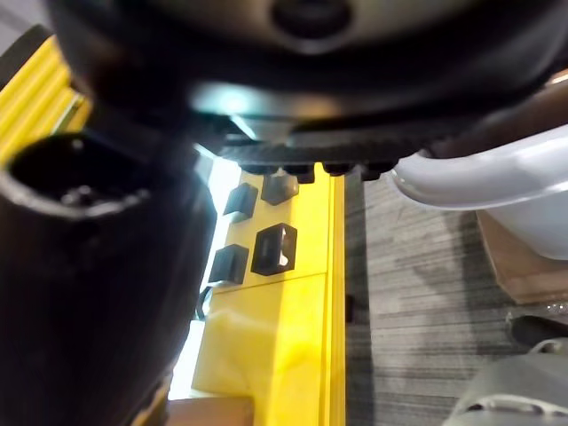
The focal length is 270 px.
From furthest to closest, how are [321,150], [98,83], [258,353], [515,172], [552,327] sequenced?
[258,353], [552,327], [515,172], [321,150], [98,83]

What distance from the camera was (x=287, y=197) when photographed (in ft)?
2.491

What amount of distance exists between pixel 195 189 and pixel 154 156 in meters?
0.012

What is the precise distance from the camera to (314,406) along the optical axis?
50.0cm

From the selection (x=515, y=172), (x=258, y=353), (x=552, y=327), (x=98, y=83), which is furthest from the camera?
(x=258, y=353)

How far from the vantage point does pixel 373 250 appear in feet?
2.533

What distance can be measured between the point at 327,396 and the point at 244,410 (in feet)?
0.609

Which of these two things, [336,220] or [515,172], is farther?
[336,220]

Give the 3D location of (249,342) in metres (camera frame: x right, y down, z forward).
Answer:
(-0.098, 0.296, 0.651)

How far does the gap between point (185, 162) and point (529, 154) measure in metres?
0.141

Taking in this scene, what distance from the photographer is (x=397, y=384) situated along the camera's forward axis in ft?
2.009

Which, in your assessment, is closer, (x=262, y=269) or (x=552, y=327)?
(x=552, y=327)

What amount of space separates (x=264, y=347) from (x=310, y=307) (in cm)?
15.1

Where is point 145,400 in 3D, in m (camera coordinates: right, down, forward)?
(-0.033, 0.041, 0.061)

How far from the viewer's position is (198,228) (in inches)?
2.86

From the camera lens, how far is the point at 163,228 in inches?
2.53

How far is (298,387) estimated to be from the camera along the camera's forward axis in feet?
1.730

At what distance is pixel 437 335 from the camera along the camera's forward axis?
1.959 ft

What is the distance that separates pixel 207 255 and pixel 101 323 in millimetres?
32

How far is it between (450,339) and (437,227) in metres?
0.261

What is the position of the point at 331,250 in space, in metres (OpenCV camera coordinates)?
(0.097, 0.072, 0.628)

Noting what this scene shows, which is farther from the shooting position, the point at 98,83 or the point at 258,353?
the point at 258,353

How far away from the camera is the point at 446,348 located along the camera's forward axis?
22.78 inches
